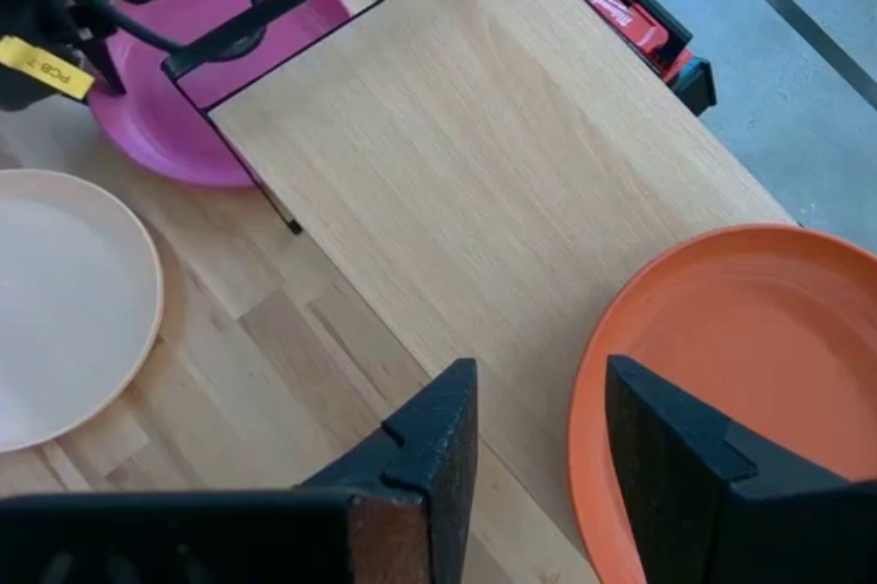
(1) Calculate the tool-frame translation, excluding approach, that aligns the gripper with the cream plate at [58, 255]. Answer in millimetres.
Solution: Move the gripper 315mm to the left and 52mm down.
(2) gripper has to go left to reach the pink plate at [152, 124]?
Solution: Yes
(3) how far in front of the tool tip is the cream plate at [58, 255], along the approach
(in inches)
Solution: Still 10.1in.
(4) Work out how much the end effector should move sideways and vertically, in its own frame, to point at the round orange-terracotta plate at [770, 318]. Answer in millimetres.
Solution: It's 118mm to the right and 44mm down.
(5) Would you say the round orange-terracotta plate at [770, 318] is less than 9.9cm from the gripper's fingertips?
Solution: No
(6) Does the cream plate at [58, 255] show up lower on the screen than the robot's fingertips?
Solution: No.
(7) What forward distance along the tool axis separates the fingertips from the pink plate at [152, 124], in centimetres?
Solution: It's 30.8cm.
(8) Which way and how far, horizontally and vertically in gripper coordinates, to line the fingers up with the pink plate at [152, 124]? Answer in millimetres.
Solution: To center the pink plate at [152, 124] on the tool axis, the gripper moves 261mm to the left and 33mm up.
